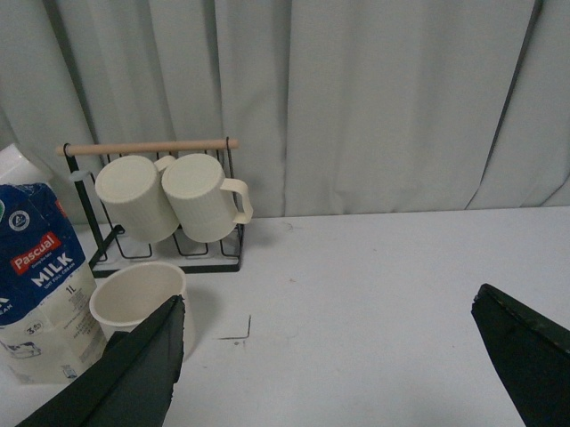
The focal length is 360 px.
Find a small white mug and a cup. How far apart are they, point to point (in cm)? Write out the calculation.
Small white mug: pixel (199, 190), depth ≈ 41.5 cm
Cup: pixel (127, 184), depth ≈ 42.0 cm
Difference in the image plane ≈ 8.6 cm
Depth difference = 42.0 - 41.5 = 0.5 cm
Straight-line distance = sqrt(difference in the image plane^2 + depth difference^2) = sqrt(8.6^2 + 0.5^2) = 8.6 cm
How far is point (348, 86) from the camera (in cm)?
49.1
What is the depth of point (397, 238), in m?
0.576
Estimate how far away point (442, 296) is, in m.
0.462
